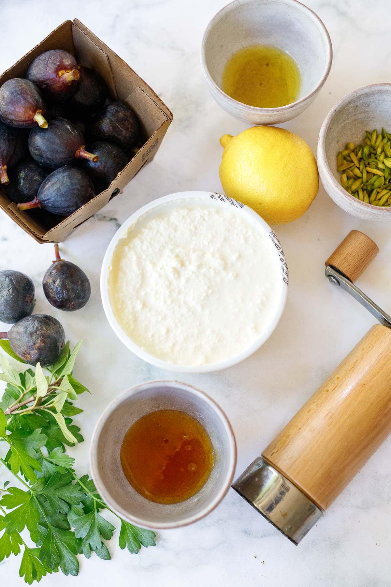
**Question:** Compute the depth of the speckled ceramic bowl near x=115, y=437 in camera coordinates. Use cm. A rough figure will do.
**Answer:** 49 cm.

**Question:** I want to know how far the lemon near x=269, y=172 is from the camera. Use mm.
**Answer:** 499 mm.

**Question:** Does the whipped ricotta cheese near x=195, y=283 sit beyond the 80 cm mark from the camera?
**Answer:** No.

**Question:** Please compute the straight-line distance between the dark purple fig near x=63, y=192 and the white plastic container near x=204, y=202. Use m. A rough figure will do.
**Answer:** 0.10 m.

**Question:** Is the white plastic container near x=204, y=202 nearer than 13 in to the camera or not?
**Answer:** No.

